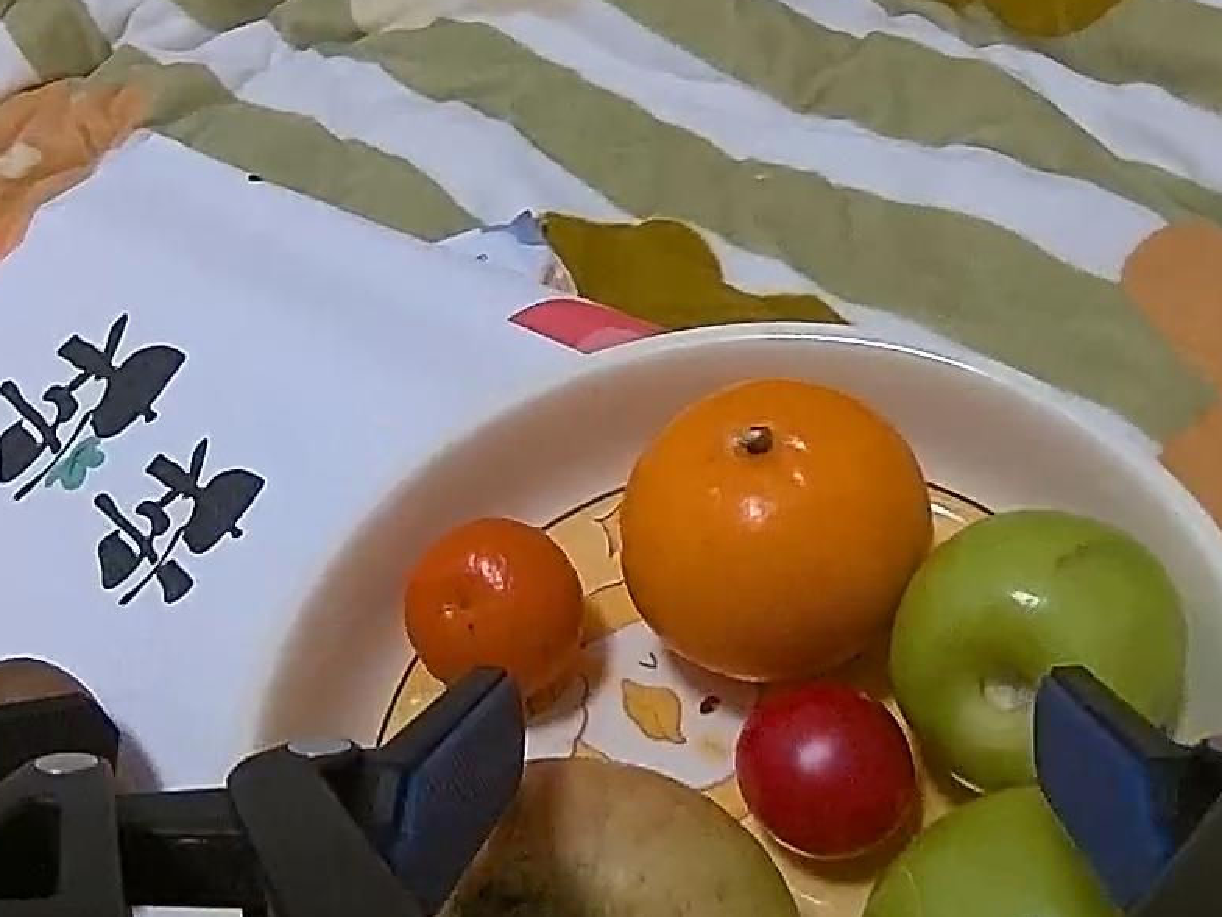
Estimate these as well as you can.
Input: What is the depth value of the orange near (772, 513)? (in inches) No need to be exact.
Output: 8 in
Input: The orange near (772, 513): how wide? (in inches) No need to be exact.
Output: 2 in
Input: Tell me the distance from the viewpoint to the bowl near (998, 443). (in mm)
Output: 252 mm
